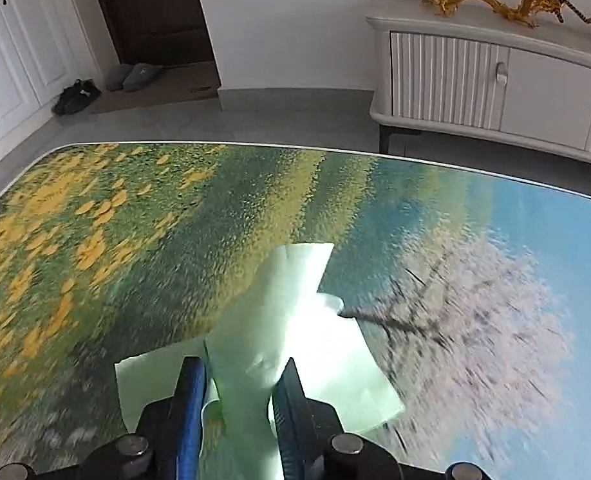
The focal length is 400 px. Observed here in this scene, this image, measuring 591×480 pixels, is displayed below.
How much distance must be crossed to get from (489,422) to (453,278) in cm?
7.2

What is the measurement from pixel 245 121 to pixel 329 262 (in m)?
1.248

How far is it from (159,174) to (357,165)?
5.58 inches

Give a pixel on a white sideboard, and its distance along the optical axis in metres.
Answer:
(552, 92), 0.778 metres

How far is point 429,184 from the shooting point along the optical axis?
23.2 cm

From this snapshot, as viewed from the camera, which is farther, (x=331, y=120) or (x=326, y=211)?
(x=331, y=120)

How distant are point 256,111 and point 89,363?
134.4cm

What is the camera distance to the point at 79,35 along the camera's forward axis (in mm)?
1803

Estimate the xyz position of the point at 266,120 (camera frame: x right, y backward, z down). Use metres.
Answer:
(-0.093, -1.332, -0.417)

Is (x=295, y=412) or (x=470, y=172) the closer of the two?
(x=295, y=412)

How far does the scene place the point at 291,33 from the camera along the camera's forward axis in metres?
1.180

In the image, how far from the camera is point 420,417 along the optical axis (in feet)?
0.438

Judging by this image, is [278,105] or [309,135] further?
[278,105]

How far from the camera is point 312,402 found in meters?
0.092

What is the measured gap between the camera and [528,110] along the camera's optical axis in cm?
83.7

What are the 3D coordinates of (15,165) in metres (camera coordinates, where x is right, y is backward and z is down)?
(-1.320, -1.532, -0.392)

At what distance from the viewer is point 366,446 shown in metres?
0.074

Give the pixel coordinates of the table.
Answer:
(50, 240)

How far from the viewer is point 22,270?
0.220 m
